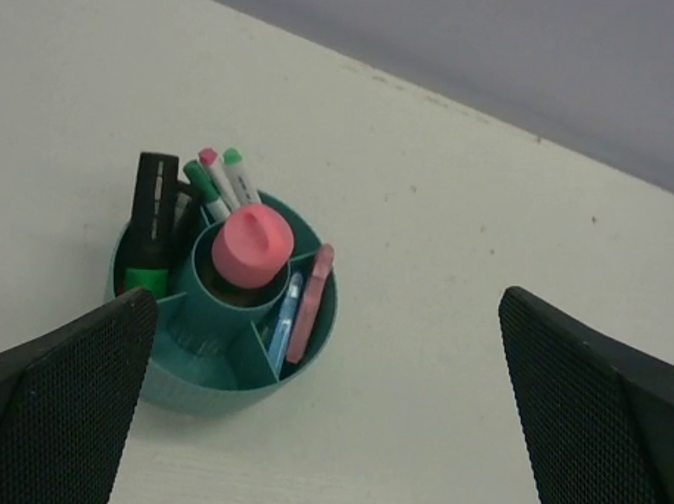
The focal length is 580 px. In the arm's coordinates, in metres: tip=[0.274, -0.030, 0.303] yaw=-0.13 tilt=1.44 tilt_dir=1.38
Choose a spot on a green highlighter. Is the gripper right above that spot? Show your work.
Green highlighter: pixel (148, 229)
Going straight down, the gripper lands at: (157, 496)
Offset right in the picture ≈ -0.043 m
Offset up in the picture ≈ 0.135 m
Picture right, in the arm's axes = (cos(yaw), sin(yaw)) = (cos(-0.13), sin(-0.13)) = (0.992, -0.130)
Picture up, in the arm's axes = (-sin(yaw), cos(yaw)) = (0.130, 0.992)
Move = offset right · picture right + offset up · picture up = -0.043 · (0.992, -0.130) + 0.135 · (0.130, 0.992) = (-0.025, 0.140) m
Goal = tip + move = (0.274, -0.030) + (-0.025, 0.140) = (0.249, 0.110) m
Length of the move = √((-0.025)² + 0.140²) = 0.142 m
Lined up (within 0.02 m)? 0.142 ≥ 0.02, so no
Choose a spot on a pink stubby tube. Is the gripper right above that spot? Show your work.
Pink stubby tube: pixel (252, 246)
Going straight down, the gripper lands at: (157, 496)
Offset right in the picture ≈ 0.011 m
Offset up in the picture ≈ 0.106 m
Picture right, in the arm's axes = (cos(yaw), sin(yaw)) = (cos(-0.13), sin(-0.13)) = (0.992, -0.130)
Picture up, in the arm's axes = (-sin(yaw), cos(yaw)) = (0.130, 0.992)
Move = offset right · picture right + offset up · picture up = 0.011 · (0.992, -0.130) + 0.106 · (0.130, 0.992) = (0.025, 0.104) m
Goal = tip + move = (0.274, -0.030) + (0.025, 0.104) = (0.299, 0.074) m
Length of the move = √(0.025² + 0.104²) = 0.107 m
Lined up (within 0.02 m)? 0.107 ≥ 0.02, so no
